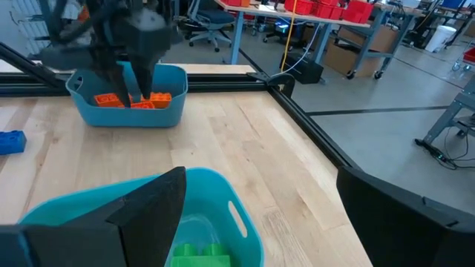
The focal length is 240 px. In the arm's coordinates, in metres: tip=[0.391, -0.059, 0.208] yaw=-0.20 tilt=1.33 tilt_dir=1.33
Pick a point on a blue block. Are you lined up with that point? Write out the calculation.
Blue block: pixel (12, 138)
Where the gripper would land if lowered straight down: below the image
Gap right in the image ≈ -0.332 m
Gap up in the image ≈ 0.216 m
Image right, in the arm's axes = (cos(yaw), sin(yaw)) = (cos(-0.20), sin(-0.20)) = (0.980, -0.199)
Image up, in the arm's axes = (-sin(yaw), cos(yaw)) = (0.199, 0.980)
Move = gap right * image right + gap up * image up = -0.332 * (0.980, -0.199) + 0.216 * (0.199, 0.980) = (-0.282, 0.278) m
Target = tip + move = (0.391, -0.059) + (-0.282, 0.278) = (0.109, 0.219) m
Length of the move = sqrt((-0.282)^2 + 0.278^2) = 0.396 m
Lined up (within 0.02 m)? 0.396 >= 0.02, so no
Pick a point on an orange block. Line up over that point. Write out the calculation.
Orange block: pixel (160, 99)
Where the gripper would land if lowered straight down: below the image
Gap right in the image ≈ -0.145 m
Gap up in the image ≈ 0.358 m
Image right, in the arm's axes = (cos(yaw), sin(yaw)) = (cos(-0.20), sin(-0.20)) = (0.980, -0.199)
Image up, in the arm's axes = (-sin(yaw), cos(yaw)) = (0.199, 0.980)
Move = gap right * image right + gap up * image up = -0.145 * (0.980, -0.199) + 0.358 * (0.199, 0.980) = (-0.071, 0.380) m
Target = tip + move = (0.391, -0.059) + (-0.071, 0.380) = (0.320, 0.321) m
Length of the move = sqrt((-0.071)^2 + 0.380^2) = 0.387 m
Already lined up (within 0.02 m)? 0.387 >= 0.02, so no
